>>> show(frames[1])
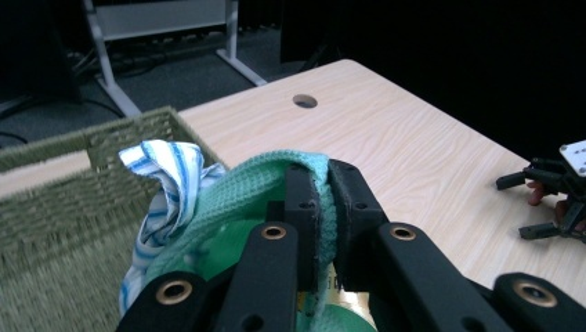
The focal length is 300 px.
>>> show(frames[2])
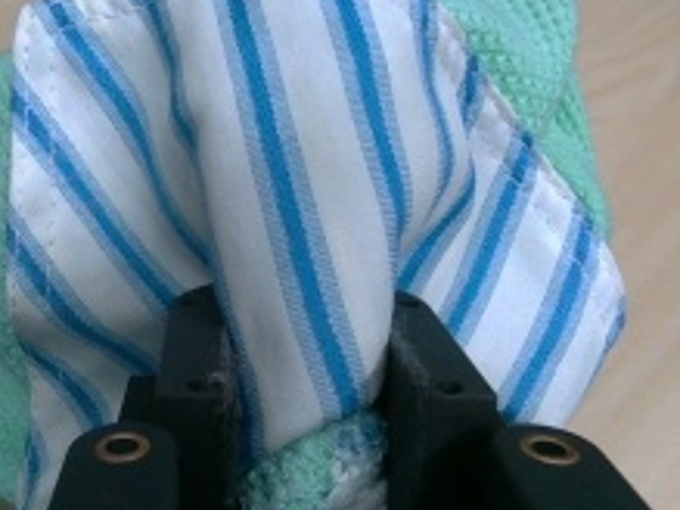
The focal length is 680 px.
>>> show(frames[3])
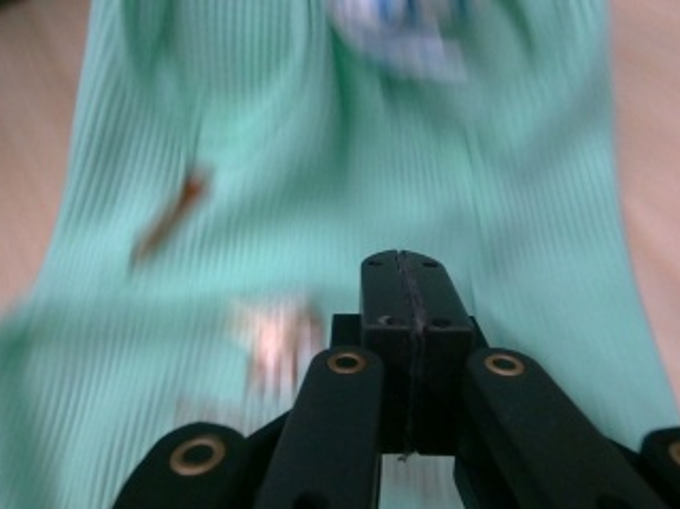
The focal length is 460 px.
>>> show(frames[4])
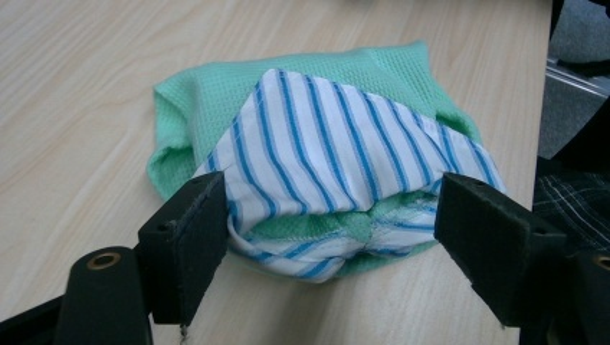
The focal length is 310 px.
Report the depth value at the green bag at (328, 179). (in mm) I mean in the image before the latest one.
Its depth is about 162 mm.
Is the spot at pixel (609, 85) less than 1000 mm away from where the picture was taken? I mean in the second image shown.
yes
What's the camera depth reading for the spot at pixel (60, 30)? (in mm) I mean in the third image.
Estimated at 228 mm.
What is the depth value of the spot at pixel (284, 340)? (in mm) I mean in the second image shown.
Its depth is about 87 mm.
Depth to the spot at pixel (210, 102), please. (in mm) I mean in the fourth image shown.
Roughly 167 mm from the viewpoint.
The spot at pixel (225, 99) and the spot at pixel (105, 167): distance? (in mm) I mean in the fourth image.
73 mm or so.
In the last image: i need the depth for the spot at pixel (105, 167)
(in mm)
Looks like 166 mm.
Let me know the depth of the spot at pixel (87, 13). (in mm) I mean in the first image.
1294 mm, roughly.
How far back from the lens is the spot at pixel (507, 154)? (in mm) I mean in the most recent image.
Looks like 194 mm.
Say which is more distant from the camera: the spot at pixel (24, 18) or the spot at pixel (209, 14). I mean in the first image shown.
The spot at pixel (209, 14) is more distant.
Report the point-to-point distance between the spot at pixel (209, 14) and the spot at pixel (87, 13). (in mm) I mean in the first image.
Best guess: 639 mm.
